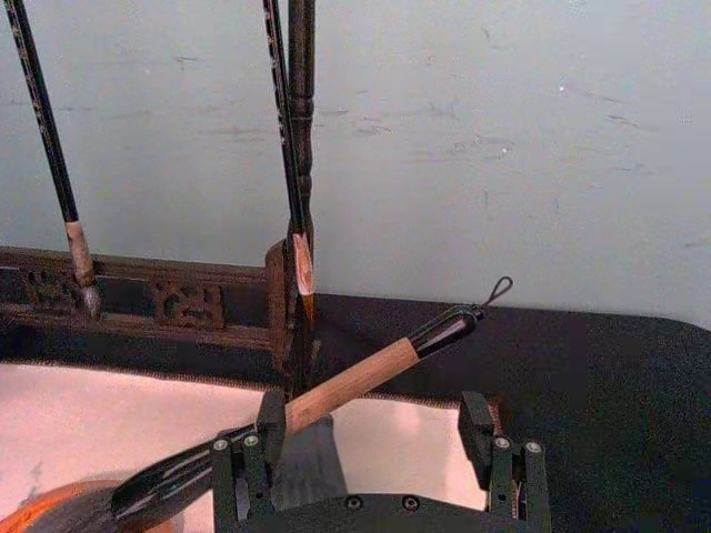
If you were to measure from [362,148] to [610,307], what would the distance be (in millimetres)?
294

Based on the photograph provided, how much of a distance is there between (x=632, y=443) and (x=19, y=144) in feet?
1.90

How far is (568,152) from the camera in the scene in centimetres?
37.3

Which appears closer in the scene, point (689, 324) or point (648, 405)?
point (648, 405)

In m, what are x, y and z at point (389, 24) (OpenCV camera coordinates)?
(0.029, -0.191, 0.342)

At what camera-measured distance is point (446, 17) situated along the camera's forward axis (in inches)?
13.23

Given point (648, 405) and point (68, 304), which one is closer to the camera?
point (68, 304)

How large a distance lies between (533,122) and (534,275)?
0.15m

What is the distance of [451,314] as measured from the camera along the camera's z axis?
20.1 centimetres

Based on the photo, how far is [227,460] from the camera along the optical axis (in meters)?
0.13

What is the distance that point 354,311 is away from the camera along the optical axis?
16.57 inches

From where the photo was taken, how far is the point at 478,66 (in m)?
0.35

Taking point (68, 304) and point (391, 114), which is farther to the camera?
point (391, 114)

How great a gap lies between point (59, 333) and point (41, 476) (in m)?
0.14

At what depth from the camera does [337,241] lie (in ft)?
1.42

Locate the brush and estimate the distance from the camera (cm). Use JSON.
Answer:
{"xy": [350, 383], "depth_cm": 19.9}

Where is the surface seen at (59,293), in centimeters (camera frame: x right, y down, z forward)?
(-19.7, 1.8, 29.1)

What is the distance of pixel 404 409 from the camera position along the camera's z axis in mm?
308
